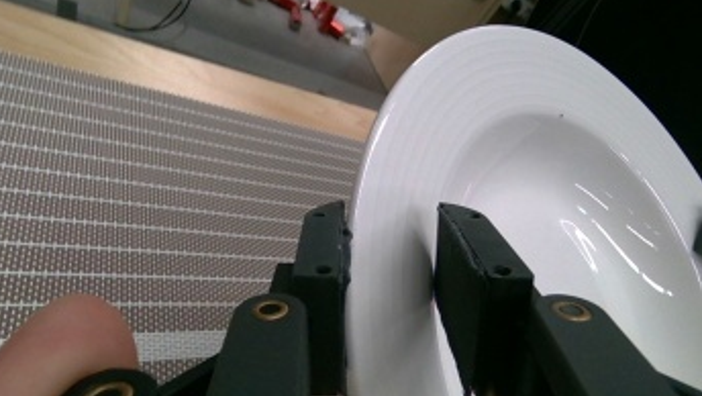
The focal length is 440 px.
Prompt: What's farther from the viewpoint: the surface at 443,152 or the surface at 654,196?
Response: The surface at 654,196

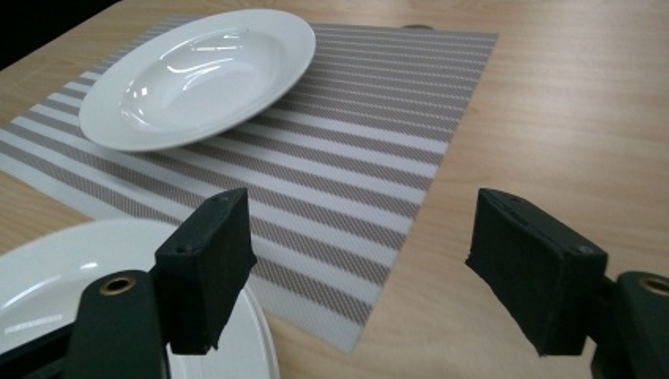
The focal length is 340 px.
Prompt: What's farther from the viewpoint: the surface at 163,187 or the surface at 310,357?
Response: The surface at 163,187

